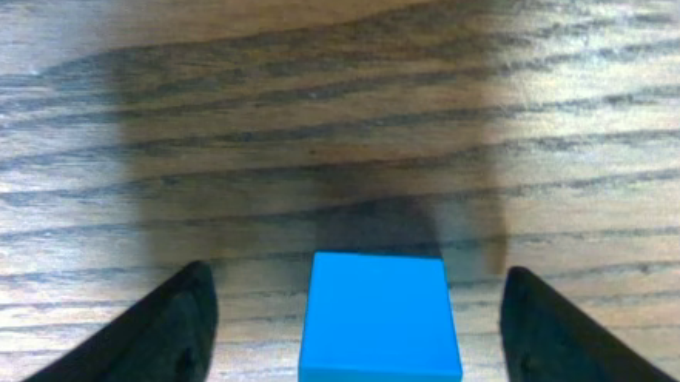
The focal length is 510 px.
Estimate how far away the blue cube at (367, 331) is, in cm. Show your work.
Real size ≈ 2.5 cm
Endpoints: (304, 331), (454, 331)
Size in the image = 454 − 304 = 150 px
Depth = focal length × real size / size in the image = 510 × 2.5 / 150 = 8.5 cm
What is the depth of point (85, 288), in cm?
10.4
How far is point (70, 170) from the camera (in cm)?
9.1
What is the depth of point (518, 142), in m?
0.087
